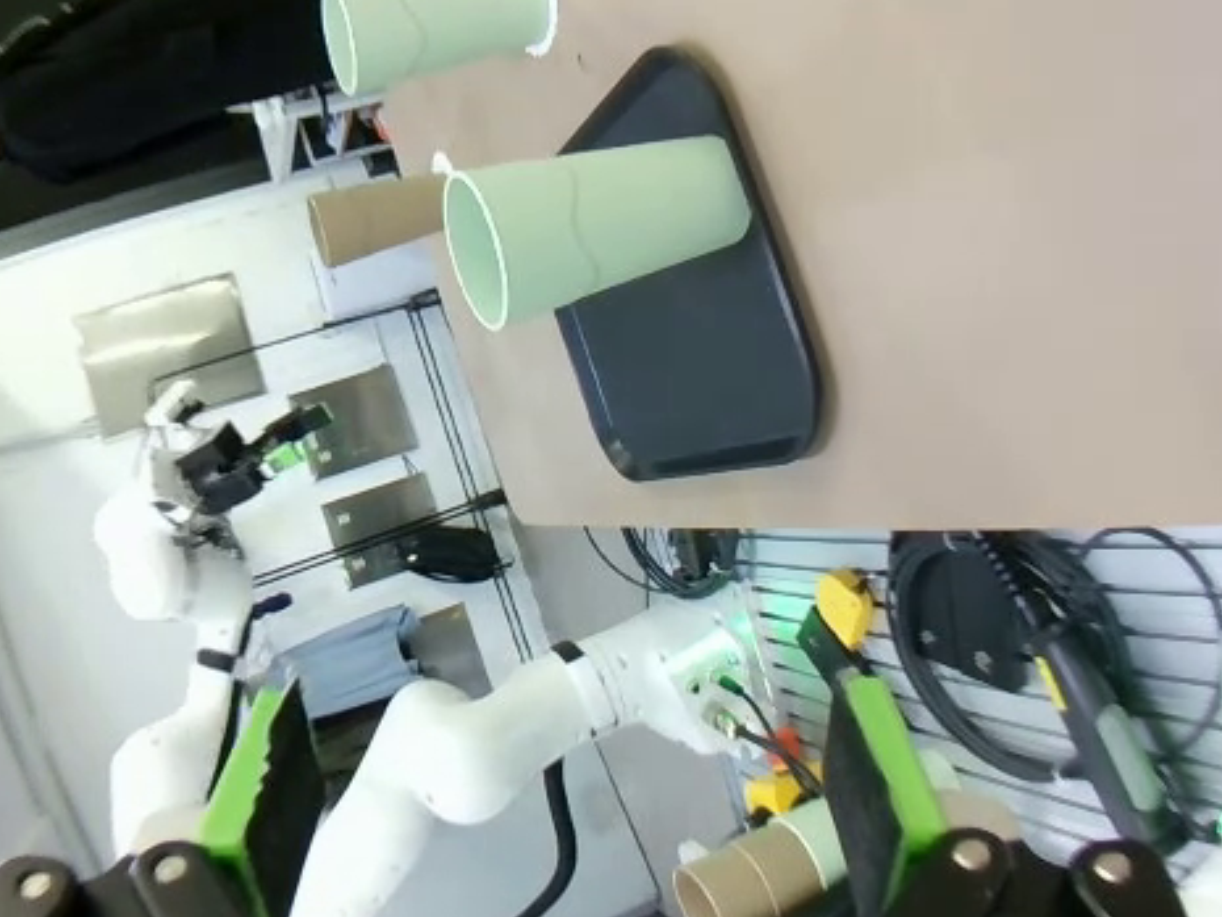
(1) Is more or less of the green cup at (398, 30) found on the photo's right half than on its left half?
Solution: less
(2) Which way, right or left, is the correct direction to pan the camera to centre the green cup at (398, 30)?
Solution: left
